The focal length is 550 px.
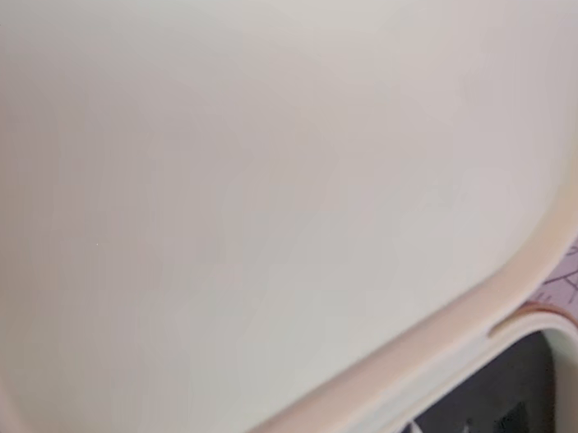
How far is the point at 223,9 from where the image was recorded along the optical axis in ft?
0.197

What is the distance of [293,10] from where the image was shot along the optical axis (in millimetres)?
64

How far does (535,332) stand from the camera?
0.124 metres

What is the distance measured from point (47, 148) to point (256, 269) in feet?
0.086

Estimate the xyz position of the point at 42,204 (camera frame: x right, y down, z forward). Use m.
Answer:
(-0.024, -0.001, 0.054)

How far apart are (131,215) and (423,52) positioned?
0.141 feet

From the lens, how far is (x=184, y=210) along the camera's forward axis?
6.1 centimetres

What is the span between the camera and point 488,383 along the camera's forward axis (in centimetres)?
11.5

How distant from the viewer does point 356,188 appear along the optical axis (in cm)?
7.2

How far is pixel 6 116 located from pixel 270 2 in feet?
0.096

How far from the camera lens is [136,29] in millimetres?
56

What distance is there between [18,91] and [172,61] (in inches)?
0.58

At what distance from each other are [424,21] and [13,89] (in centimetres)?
5.0

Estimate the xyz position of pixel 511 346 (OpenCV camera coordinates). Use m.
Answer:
(0.048, 0.027, 0.118)

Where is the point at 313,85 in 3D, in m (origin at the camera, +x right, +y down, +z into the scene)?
(0.003, -0.014, 0.067)

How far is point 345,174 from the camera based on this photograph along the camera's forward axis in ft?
0.233

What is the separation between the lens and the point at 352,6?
0.069 metres
